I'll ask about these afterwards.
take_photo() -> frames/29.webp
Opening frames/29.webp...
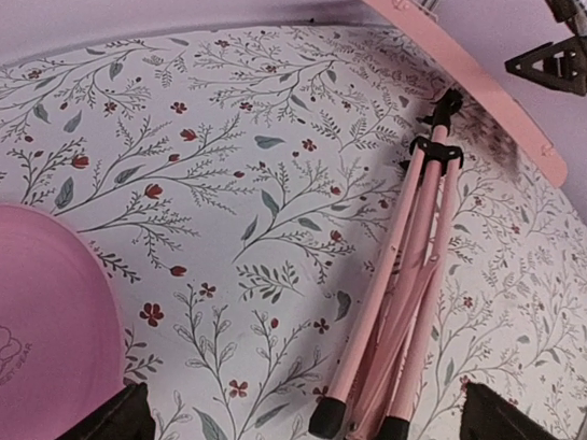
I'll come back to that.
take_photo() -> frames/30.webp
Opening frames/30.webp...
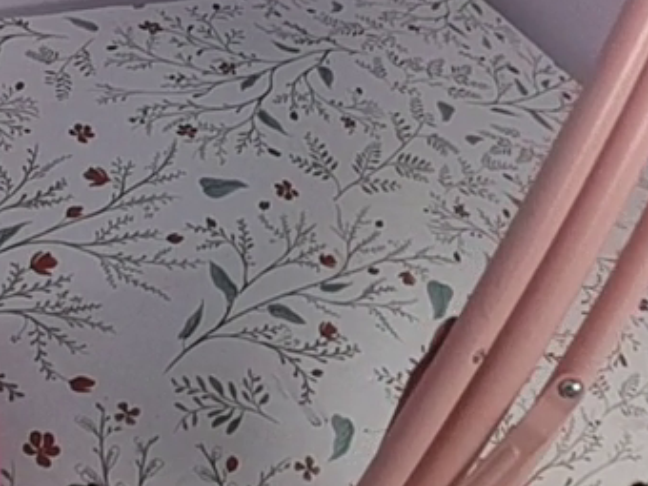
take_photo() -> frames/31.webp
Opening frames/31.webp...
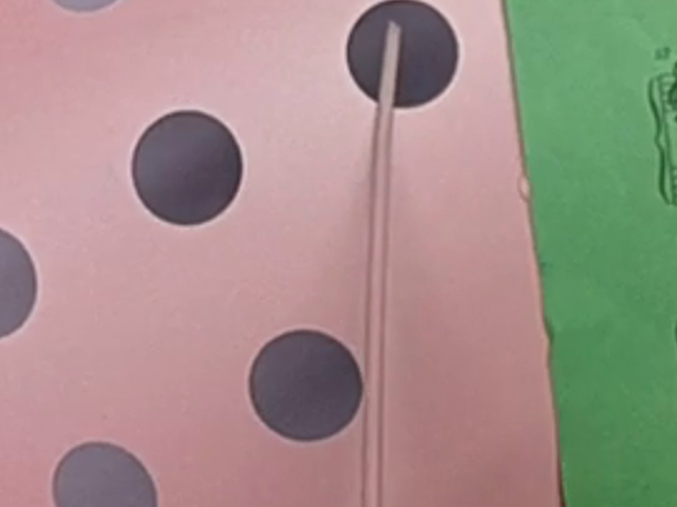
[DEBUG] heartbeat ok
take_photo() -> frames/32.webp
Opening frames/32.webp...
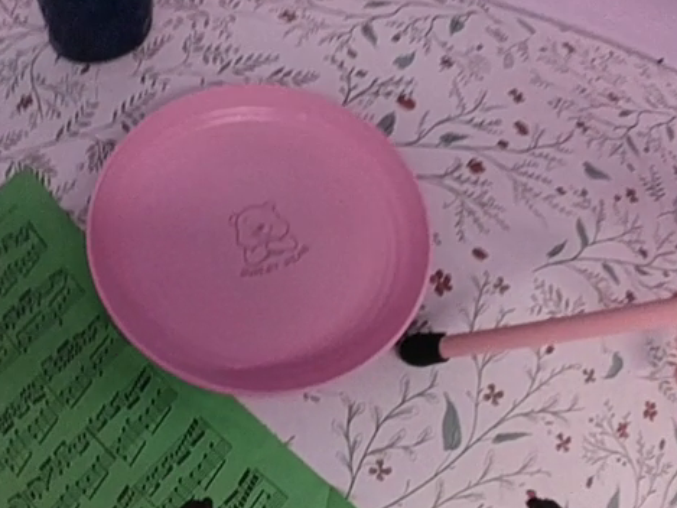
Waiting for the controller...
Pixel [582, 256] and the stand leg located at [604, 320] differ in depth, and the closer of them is the stand leg located at [604, 320].
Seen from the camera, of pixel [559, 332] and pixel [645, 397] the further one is pixel [645, 397].
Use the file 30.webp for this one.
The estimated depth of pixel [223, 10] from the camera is 558 millimetres.
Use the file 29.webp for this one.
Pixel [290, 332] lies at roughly 269 millimetres from the camera.
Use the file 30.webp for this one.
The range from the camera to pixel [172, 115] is 444 millimetres.
